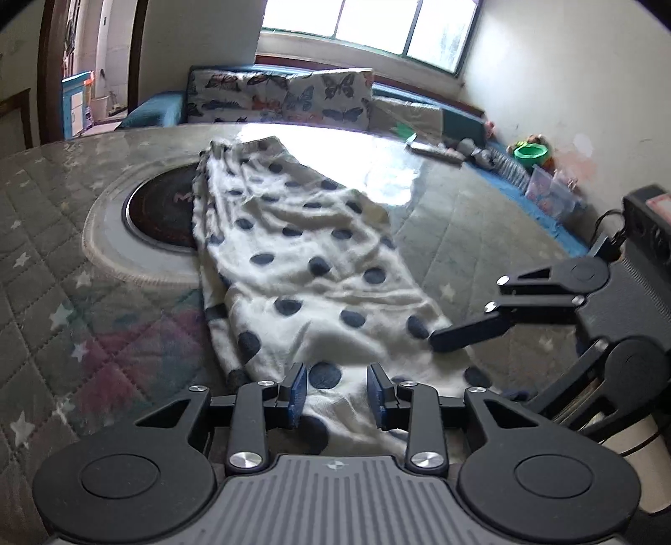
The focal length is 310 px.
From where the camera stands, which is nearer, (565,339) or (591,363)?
(591,363)

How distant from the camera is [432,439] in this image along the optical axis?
6.7 cm

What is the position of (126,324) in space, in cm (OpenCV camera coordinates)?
(-15.1, 2.1, 18.6)

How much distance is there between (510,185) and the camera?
1.909m

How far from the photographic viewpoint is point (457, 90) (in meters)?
2.537

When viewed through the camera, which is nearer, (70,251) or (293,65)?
(70,251)

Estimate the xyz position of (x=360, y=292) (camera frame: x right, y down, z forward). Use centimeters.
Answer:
(1.8, -0.3, 24.4)

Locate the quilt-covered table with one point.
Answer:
[63,234]

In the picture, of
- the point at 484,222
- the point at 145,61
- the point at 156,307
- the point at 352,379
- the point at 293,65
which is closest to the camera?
the point at 352,379

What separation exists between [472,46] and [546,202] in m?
2.040

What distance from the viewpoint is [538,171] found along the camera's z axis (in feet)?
5.517

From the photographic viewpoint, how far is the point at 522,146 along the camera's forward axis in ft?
6.110

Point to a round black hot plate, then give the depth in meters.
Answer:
(163, 209), 0.300 meters

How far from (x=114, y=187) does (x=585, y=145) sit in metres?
2.514

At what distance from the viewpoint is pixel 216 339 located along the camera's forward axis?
183 millimetres

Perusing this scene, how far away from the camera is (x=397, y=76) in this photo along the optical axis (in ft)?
7.611

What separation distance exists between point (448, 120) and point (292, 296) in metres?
2.450

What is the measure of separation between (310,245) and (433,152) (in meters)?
0.571

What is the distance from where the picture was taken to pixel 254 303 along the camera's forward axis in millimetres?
205
